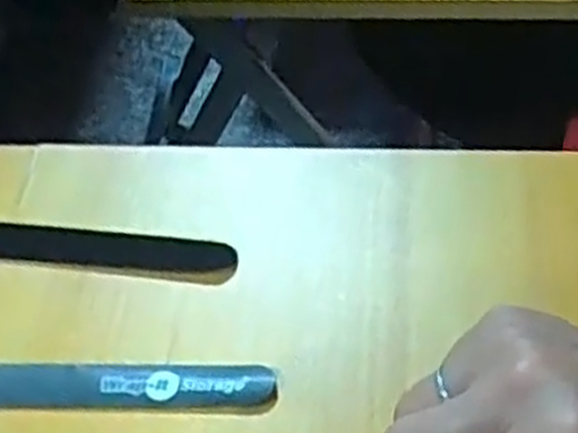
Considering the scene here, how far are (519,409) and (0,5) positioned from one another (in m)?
0.42

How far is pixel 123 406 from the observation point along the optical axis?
0.36 m

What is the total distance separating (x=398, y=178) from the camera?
0.43 m

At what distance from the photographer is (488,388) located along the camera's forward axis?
0.27 m

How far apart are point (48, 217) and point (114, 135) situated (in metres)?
0.87

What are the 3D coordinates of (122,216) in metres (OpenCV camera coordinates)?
(-0.072, 0.001, 0.419)

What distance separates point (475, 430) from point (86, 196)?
232 mm

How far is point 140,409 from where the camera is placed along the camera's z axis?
0.35 m

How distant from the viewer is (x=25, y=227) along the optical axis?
42.1 cm

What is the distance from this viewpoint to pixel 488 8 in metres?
0.57

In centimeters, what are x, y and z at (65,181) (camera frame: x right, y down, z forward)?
(-10.0, -1.5, 43.7)

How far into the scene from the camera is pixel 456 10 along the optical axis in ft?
1.89

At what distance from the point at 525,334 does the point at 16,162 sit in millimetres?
267

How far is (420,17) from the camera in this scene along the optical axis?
581mm

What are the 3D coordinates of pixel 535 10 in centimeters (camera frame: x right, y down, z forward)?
(15.7, -13.1, 57.0)

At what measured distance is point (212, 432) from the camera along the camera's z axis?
344 mm
